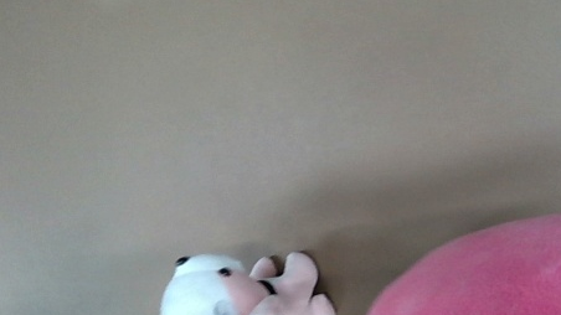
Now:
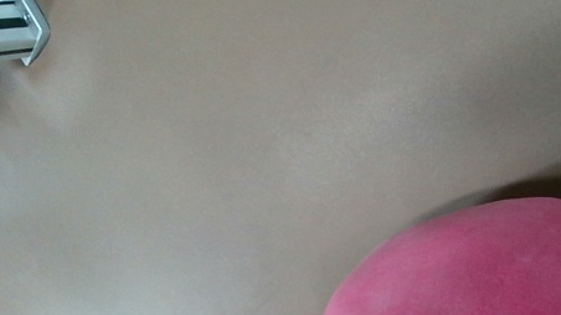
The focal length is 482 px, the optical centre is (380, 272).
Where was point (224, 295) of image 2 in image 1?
[254, 200]
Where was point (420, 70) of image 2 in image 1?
[556, 18]
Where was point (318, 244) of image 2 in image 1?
[398, 153]
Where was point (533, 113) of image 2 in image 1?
out of view
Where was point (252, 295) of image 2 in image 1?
[294, 201]
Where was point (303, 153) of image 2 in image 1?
[417, 68]
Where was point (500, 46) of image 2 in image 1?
out of view
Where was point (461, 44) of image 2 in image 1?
out of view
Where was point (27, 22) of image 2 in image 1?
out of view
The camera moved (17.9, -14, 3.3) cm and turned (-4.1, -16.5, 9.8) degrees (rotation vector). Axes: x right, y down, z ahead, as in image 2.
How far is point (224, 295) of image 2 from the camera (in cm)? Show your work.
Match in image 1: (254, 200)
Lens distortion: small
With the camera's turn undone = (254, 200) rotated by (4.1, 16.5, -9.8) degrees = (381, 178)
Disparity in x = 381 - 224 = 157 px
Pixels from centre = 381 - 380 = 1 px
Depth = (focal length × move right - pixels from centre × move ahead) / disparity = (482 × 17.9 - 1 × 3.3) / 157 = (8627.8 - 3.3) / 157 = 8624.5 / 157 = 54.9 cm
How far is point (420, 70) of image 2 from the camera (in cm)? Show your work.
Match in image 1: (556, 18)
Lens distortion: small
With the camera's turn undone = (556, 18) rotated by (4.1, 16.5, -9.8) degrees = (687, -119)
Disparity in x = 687 - 420 = 267 px
Pixels from centre = 687 - 380 = 307 px
Depth = (focal length × move right - pixels from centre × move ahead) / disparity = (482 × 17.9 - 307 × 3.3) / 267 = (8627.8 - 1013.1) / 267 = 7614.7 / 267 = 28.5 cm
